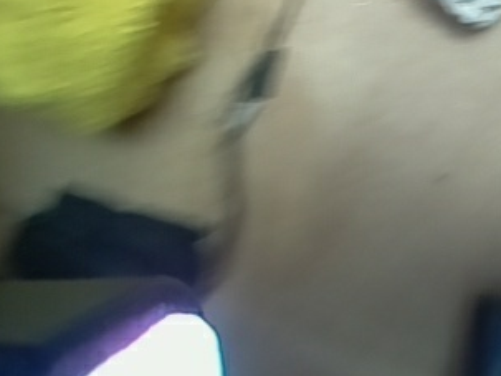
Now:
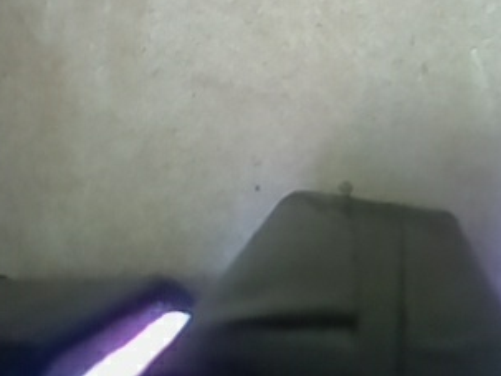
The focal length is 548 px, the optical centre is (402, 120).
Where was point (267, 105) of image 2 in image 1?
[412, 145]
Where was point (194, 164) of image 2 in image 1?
[371, 166]
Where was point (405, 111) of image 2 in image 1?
[477, 160]
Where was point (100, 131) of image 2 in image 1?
[326, 141]
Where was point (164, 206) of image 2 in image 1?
[352, 183]
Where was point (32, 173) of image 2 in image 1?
[285, 155]
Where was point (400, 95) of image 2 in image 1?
[476, 152]
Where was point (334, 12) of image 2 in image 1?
[453, 108]
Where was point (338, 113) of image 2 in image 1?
[445, 155]
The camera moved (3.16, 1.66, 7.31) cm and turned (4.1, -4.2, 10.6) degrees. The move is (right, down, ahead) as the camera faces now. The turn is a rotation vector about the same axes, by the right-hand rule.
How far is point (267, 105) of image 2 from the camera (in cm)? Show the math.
Same point in image 1: (412, 145)
Lens distortion: small
Without the rotation = (412, 145) rotated by (-4.1, 4.2, -10.6) degrees = (460, 178)
Parallax in x = 460 - 267 = 193 px
Pixels from centre = 460 - 402 = 58 px
Depth = (focal length * move right - pixels from centre * move ahead) / parallax = (548 * 3.16 - 58 * 7.31) / 193 = (1731.68 - 423.98) / 193 = 1307.7 / 193 = 6.8 cm
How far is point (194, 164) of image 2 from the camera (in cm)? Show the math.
Same point in image 1: (371, 166)
Lens distortion: small
Without the rotation = (371, 166) rotated by (-4.1, 4.2, -10.6) degrees = (424, 207)
Parallax in x = 424 - 194 = 230 px
Pixels from centre = 424 - 402 = 22 px
Depth = (focal length * move right - pixels from centre * move ahead) / parallax = (548 * 3.16 - 22 * 7.31) / 230 = (1731.68 - 160.82) / 230 = 1570.86 / 230 = 6.8 cm
